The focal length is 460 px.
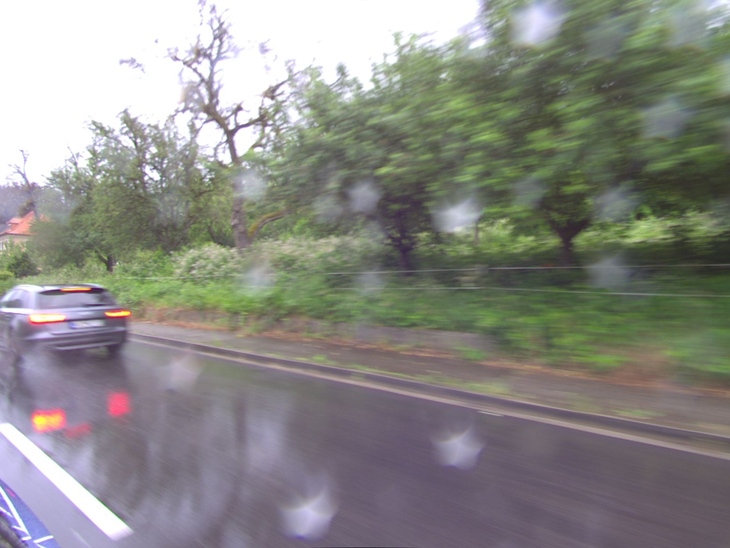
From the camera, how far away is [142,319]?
820 cm

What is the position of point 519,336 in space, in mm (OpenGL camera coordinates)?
(2314, -910, -6807)

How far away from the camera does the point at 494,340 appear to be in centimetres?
707

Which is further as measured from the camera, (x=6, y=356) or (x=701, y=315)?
(x=6, y=356)

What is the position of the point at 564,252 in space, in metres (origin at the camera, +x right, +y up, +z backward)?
(4.73, 0.50, -10.78)

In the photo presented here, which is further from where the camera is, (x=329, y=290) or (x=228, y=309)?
(x=228, y=309)

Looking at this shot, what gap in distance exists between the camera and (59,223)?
26710 millimetres

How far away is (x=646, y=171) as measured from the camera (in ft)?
28.9

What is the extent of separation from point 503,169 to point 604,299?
10.2 feet

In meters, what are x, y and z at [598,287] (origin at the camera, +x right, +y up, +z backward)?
(4.14, -0.23, -8.04)

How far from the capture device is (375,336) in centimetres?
876

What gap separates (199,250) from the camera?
2089 centimetres

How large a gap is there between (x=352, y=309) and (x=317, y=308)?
4.65ft

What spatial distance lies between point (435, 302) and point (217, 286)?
888 centimetres

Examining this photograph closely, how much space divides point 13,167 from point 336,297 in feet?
97.5

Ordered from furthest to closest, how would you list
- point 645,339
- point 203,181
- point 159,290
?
point 203,181 > point 159,290 > point 645,339

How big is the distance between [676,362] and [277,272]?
10555 millimetres

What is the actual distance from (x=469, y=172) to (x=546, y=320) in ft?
7.77

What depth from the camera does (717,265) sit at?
8.55 meters

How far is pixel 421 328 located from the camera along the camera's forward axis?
8.11 metres

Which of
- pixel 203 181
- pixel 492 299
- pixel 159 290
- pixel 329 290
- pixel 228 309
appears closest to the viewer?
pixel 492 299

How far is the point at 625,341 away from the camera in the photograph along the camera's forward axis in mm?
6037

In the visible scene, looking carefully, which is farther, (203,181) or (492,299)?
(203,181)
